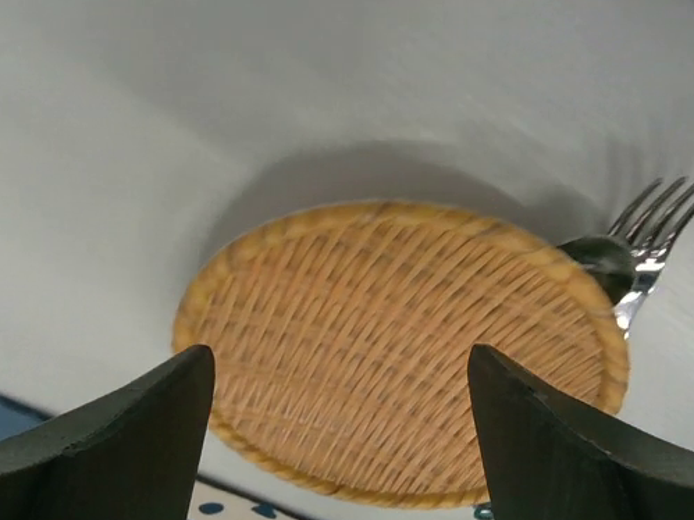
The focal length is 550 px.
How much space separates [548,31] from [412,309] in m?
0.103

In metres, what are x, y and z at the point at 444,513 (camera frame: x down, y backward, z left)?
(0.152, -0.319, -0.058)

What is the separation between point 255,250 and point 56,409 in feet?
0.609

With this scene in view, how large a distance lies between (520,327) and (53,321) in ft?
0.664

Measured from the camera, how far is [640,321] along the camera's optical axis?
212 mm

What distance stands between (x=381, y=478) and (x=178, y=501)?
0.551 feet

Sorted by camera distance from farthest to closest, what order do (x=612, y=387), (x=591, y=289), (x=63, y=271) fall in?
(x=63, y=271), (x=612, y=387), (x=591, y=289)

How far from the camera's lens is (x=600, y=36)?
5.96 inches

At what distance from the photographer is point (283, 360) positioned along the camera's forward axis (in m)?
0.228

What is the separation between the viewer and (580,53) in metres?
0.154

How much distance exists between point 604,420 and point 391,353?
13.4cm

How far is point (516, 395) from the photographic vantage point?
0.106 m

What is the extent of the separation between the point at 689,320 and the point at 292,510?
24.6 cm

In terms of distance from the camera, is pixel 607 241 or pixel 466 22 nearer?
pixel 466 22

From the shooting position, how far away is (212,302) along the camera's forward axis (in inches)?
7.92

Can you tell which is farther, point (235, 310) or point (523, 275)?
point (235, 310)

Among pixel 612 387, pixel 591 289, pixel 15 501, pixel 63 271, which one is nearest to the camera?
pixel 15 501

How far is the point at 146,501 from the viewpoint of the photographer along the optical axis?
9.8cm

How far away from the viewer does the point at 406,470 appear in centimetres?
26.2

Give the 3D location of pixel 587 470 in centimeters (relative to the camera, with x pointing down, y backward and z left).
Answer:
(2.9, -7.4, -3.4)

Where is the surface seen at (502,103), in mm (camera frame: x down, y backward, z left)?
(-47, -165, -47)

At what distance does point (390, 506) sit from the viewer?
0.269 metres

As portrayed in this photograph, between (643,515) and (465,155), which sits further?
(465,155)
